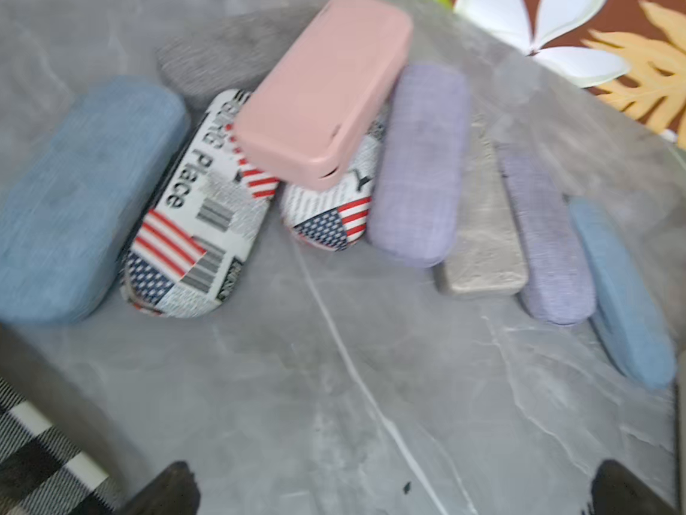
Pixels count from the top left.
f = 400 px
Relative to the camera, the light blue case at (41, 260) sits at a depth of 0.200 m.
